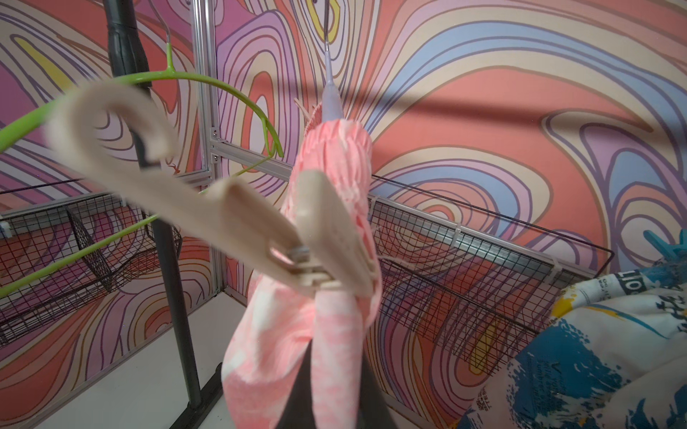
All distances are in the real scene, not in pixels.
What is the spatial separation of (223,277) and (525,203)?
84.8cm

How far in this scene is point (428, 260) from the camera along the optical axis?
48.6cm

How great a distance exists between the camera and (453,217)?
1.444 feet

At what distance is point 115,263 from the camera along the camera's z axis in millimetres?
553

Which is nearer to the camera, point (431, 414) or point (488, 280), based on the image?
point (488, 280)

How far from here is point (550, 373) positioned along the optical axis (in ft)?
0.685

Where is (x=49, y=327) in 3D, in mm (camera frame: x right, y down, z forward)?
(-575, 216, 489)

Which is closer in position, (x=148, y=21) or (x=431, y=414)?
(x=148, y=21)

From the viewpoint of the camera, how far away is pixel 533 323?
16.51 inches

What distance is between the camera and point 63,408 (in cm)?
49.2

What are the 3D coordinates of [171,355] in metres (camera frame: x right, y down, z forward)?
(-0.407, 0.335, 0.610)

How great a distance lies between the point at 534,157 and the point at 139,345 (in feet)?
3.210

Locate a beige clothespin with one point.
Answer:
(316,256)

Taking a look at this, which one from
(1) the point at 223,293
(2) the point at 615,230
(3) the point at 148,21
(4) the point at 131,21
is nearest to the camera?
(4) the point at 131,21

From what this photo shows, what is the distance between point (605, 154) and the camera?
321 mm

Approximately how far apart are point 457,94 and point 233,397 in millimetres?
450

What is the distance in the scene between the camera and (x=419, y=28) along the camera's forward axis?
1.250 ft

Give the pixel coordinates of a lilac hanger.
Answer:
(330, 99)

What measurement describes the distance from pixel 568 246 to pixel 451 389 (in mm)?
436
